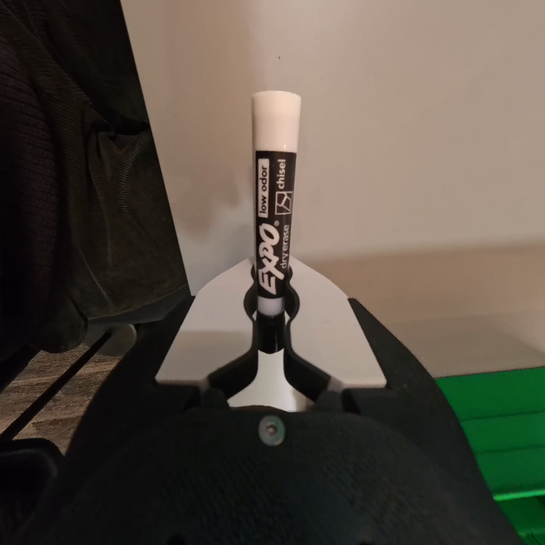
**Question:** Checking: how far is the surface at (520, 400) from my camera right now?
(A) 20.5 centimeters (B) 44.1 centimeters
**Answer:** A

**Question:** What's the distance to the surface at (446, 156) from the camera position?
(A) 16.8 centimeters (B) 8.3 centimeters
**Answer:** A

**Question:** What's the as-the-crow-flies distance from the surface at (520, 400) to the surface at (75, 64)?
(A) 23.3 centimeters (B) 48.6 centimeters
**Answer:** B

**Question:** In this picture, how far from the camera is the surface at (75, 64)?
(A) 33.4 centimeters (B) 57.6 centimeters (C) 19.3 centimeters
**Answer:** C

